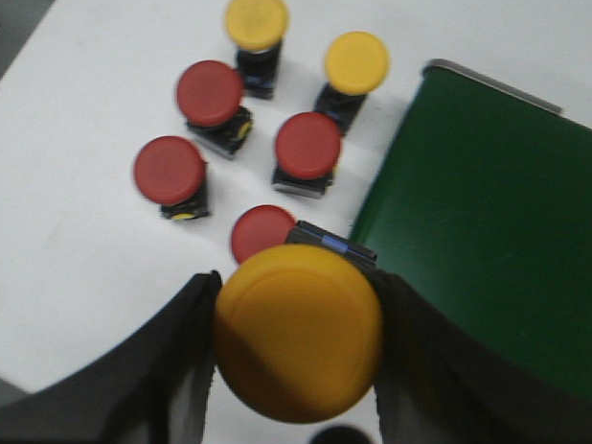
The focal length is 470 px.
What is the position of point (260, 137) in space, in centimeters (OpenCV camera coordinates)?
(-2.6, -6.1, 33.5)

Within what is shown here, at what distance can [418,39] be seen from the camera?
1.146 feet

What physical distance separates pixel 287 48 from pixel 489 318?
0.23 metres

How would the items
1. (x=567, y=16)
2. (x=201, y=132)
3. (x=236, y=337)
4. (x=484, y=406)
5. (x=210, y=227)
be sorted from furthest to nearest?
(x=567, y=16) → (x=210, y=227) → (x=201, y=132) → (x=236, y=337) → (x=484, y=406)

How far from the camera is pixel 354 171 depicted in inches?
13.10

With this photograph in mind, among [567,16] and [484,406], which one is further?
[567,16]

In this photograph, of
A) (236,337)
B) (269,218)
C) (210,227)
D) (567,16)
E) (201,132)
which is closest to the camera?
(236,337)

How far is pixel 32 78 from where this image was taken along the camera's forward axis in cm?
33.7

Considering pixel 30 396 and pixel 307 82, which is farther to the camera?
pixel 307 82

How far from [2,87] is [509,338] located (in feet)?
1.21

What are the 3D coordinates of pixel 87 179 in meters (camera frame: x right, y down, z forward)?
(-0.145, -0.030, 0.328)

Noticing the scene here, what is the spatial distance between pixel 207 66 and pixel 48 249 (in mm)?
168

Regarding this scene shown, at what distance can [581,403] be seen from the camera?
0.224 feet

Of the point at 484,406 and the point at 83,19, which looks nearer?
the point at 484,406

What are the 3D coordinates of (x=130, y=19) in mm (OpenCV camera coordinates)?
(-124, -151, 346)

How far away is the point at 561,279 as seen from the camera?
0.26 metres

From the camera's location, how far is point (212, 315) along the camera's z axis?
0.12 metres

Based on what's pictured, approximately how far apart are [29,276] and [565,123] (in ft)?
1.14

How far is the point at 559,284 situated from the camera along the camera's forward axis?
255 millimetres

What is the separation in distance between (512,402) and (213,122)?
223 millimetres

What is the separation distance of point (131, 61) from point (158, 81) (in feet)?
0.08

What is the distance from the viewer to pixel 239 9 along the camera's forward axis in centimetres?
26.8

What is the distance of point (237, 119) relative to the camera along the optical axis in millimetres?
296
